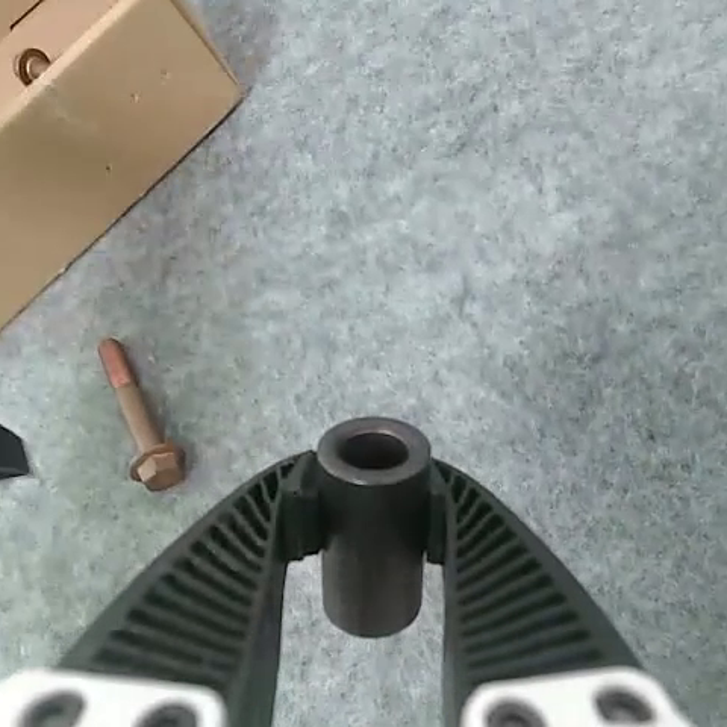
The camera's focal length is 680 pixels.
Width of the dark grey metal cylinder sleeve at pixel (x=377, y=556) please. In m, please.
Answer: Just about 0.018 m.
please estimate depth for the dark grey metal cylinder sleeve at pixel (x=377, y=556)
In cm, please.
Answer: 12.0 cm or so.
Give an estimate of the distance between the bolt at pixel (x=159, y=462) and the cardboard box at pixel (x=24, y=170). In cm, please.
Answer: 13.4 cm
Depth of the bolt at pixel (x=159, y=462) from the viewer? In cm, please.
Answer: 25.1 cm.
